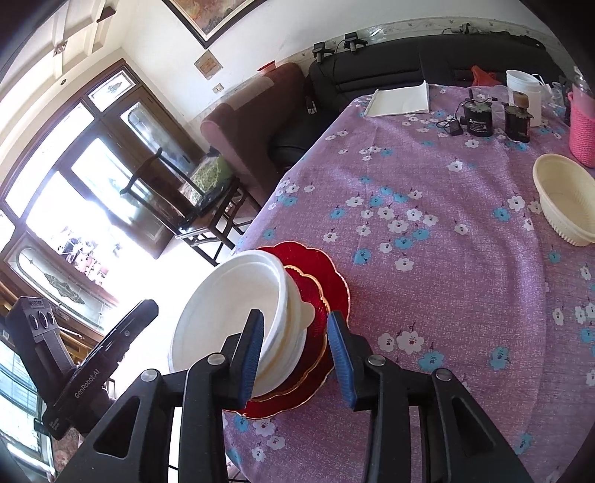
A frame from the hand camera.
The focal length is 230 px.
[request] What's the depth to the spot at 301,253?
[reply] 26.4 centimeters, roughly.
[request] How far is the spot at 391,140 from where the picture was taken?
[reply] The depth is 37.9 centimeters.
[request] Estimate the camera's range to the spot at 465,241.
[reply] I'd say 20.6 centimeters.
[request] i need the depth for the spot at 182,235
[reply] Depth: 137.3 centimeters.
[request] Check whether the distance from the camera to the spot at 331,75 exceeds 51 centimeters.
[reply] yes
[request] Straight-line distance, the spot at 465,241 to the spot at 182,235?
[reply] I get 149.5 centimeters.
